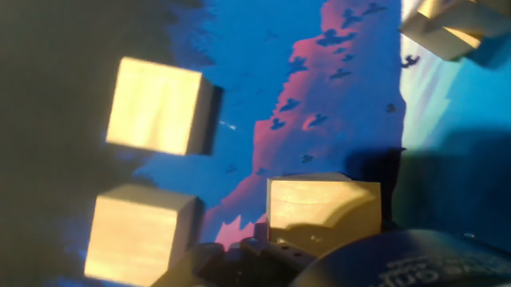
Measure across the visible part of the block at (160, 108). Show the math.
Real span ≈ 6.2 cm
Opposite edges: (153, 150), (168, 66)
Span in pixels = √((168 − 153)² + (150 − 66)²) = 85 px
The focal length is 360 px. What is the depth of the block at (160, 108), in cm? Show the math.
Depth = focal length × real span ÷ span in pixels = 360 × 6.2 ÷ 85 = 26.3 cm
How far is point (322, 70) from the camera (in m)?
0.312
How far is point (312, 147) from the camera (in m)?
0.313
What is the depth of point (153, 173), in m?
0.319
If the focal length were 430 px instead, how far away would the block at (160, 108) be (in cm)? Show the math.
Depth = focal length × real span ÷ span in pixels = 430 × 6.2 ÷ 85 = 31.4 cm
